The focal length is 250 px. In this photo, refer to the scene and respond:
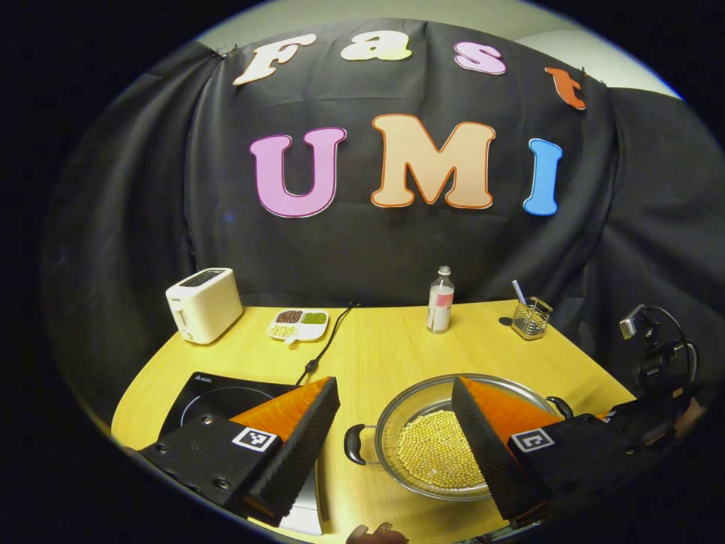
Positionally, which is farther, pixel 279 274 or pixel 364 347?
pixel 279 274

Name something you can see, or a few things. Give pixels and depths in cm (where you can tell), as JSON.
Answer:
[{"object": "bottle", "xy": [441, 301], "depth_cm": 53.7}, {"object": "steel pot", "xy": [404, 403], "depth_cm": 27.7}, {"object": "table", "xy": [382, 355], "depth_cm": 49.7}, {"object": "wire holder", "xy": [530, 318]}, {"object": "black induction cooktop", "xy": [214, 401], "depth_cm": 29.6}, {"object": "white toaster", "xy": [203, 303], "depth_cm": 49.9}]

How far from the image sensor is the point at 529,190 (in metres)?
0.54

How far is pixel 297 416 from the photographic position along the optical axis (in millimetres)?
95

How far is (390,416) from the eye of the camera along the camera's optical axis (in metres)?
0.25

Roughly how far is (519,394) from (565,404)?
0.09m

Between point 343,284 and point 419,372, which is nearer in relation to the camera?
point 419,372

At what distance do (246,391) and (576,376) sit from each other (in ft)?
2.16

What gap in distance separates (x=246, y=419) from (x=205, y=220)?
0.83 metres

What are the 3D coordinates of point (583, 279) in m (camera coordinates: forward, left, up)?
(0.614, -0.810, -0.025)

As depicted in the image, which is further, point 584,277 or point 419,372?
point 584,277

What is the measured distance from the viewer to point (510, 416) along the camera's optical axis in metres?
0.08

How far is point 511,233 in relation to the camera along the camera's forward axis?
1.978 feet

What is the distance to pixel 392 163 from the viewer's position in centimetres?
57.2

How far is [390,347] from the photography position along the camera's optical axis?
523 mm

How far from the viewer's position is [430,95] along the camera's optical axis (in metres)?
0.48

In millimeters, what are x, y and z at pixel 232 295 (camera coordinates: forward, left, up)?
(627, 382, -74)

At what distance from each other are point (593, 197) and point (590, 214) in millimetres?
72
